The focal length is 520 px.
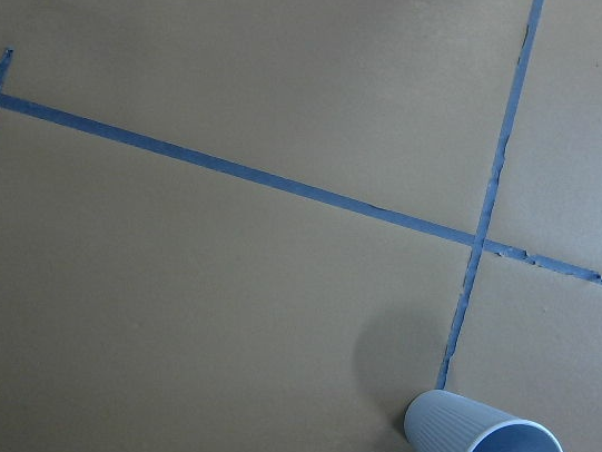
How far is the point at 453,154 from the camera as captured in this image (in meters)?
0.45

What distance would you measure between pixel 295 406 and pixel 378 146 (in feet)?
0.74

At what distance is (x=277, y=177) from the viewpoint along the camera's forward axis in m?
0.42

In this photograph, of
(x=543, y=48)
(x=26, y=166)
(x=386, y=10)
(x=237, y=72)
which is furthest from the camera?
(x=543, y=48)

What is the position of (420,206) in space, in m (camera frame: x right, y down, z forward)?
(0.101, -0.016, 0.443)

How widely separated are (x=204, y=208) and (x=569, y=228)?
328mm

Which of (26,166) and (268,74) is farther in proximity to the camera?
(268,74)

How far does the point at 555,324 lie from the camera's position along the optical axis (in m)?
0.47

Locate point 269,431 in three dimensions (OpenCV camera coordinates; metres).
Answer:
(-0.025, 0.166, 0.414)

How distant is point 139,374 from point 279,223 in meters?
0.16

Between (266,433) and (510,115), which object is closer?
(266,433)

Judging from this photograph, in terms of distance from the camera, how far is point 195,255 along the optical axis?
0.40 metres

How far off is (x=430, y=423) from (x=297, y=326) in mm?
127

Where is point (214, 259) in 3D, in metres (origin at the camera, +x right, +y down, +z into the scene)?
(-0.068, 0.027, 0.404)

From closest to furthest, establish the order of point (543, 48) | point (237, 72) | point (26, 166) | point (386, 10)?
point (26, 166)
point (237, 72)
point (386, 10)
point (543, 48)

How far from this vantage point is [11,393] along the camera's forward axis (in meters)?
0.37

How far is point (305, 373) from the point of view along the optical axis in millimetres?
421

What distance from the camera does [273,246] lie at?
0.41m

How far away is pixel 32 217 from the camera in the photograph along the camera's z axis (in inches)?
14.76

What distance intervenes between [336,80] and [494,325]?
0.25 metres

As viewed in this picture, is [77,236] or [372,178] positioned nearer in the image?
[77,236]

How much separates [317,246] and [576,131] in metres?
0.26

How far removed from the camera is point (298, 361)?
41.9 centimetres
